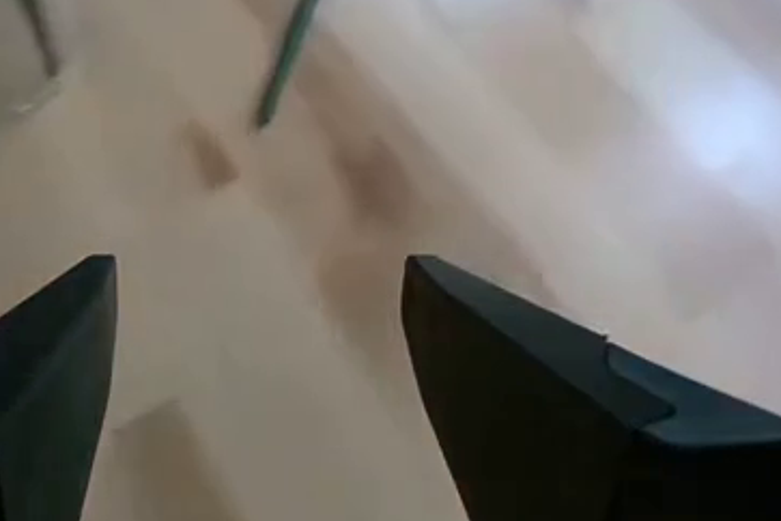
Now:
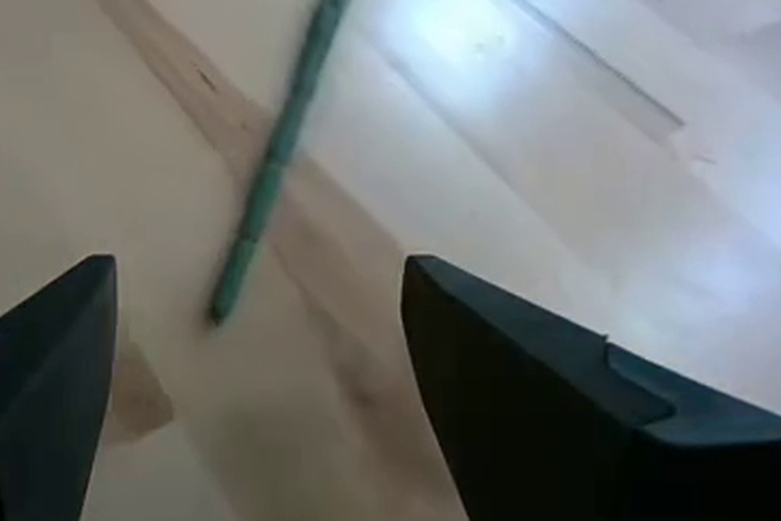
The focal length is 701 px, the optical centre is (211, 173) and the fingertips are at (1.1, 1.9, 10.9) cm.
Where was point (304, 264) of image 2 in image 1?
[316, 92]
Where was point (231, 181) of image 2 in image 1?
[269, 39]
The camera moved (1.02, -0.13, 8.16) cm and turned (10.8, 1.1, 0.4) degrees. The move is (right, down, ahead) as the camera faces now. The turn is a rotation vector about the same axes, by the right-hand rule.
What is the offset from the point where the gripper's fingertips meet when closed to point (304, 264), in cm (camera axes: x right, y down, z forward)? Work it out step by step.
In image 1: (316, 92)
Lens distortion: small
Without the rotation = (316, 92) rotated by (-10.8, -1.1, -0.4) degrees = (302, 224)
Disparity in y = 224 - 264 = -40 px
Pixels from centre = 224 - 173 = 51 px
Depth = (focal length * move down - pixels from centre * move ahead) / disparity = (701 * (-0.13) - 51 * 8.16) / (-40) = (-91.13 - 416.16) / (-40) = -507.29 / (-40) = 12.7 cm
Right of the camera = (x - centre x) * depth / focal length = (304 - 211) * 12.7 / 701 = 1.7 cm
Down from the camera = (y - centre y) * depth / focal length = (264 - 173) * 12.7 / 701 = 1.6 cm
From the fingertips = (right, down, depth) - fingertips = (1.7, 1.6, 12.7) - (1.1, 1.9, 10.9) = (0.6, -0.3, 1.8) cm
Between the fingers? no
